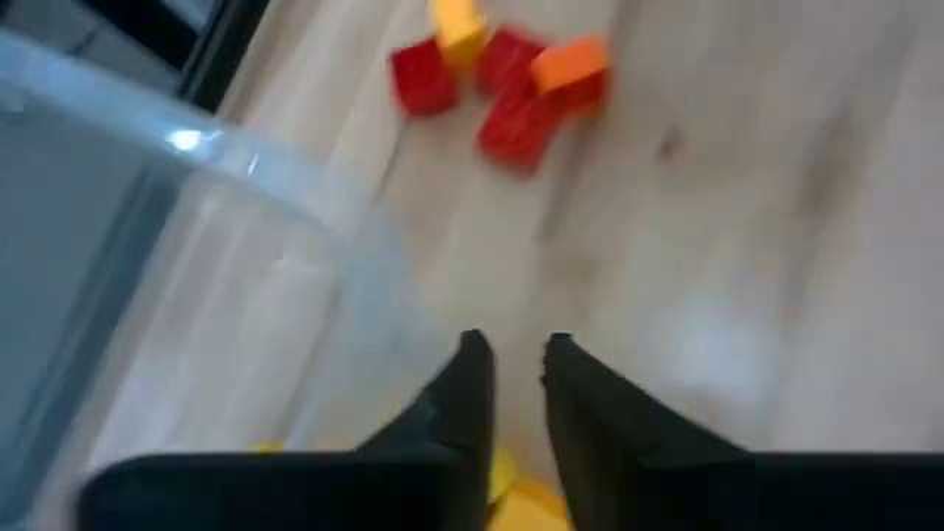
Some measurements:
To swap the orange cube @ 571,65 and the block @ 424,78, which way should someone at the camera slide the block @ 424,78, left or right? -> Right.
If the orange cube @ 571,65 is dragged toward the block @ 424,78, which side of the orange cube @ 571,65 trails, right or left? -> Right.
